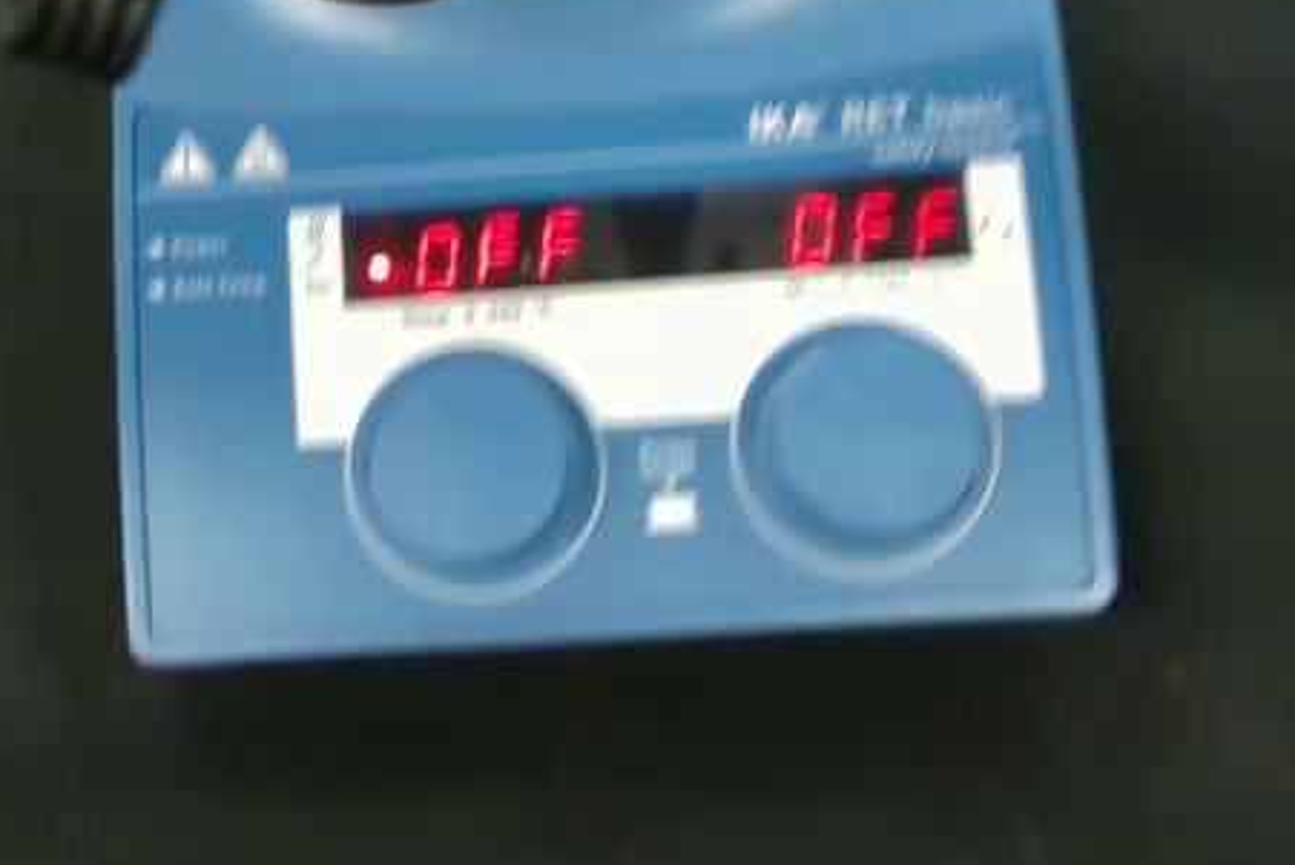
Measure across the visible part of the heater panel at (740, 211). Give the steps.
Actual size ≈ 16.1 cm
Edges: (117, 247), (1078, 192)
Size in the image = √((1078 − 117)² + (247 − 192)²) = 963 px
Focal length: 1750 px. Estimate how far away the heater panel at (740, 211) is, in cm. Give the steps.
Depth = focal length × actual size ÷ size in the image = 1750 × 16.1 ÷ 963 = 29.3 cm
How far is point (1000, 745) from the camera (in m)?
0.289
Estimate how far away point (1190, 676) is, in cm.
29.2
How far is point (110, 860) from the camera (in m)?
0.289
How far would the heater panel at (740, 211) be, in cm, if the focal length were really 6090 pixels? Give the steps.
Depth = focal length × actual size ÷ size in the image = 6090 × 16.1 ÷ 963 = 101.8 cm
